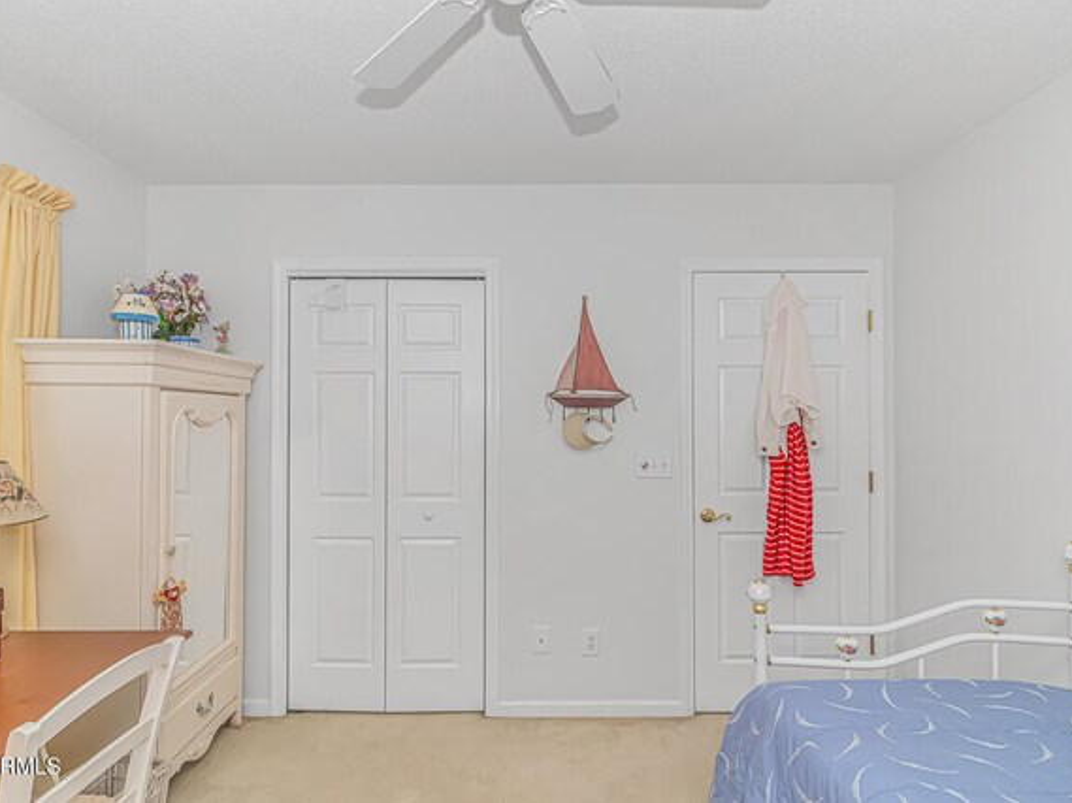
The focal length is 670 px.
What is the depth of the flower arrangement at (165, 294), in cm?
279.1
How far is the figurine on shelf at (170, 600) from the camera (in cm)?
234.8
